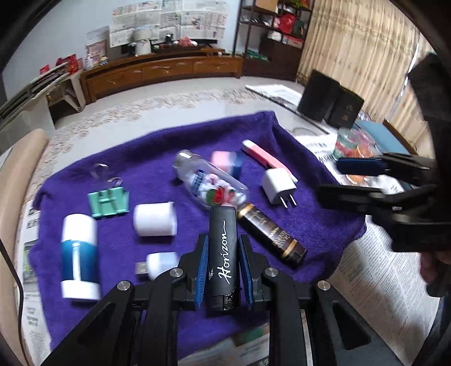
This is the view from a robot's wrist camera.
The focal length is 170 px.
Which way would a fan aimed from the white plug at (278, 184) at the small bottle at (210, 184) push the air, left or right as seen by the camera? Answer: left
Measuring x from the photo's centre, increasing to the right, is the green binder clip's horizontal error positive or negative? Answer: negative
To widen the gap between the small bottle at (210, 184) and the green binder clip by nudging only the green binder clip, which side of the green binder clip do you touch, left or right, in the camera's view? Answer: right
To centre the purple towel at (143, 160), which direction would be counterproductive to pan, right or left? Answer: right
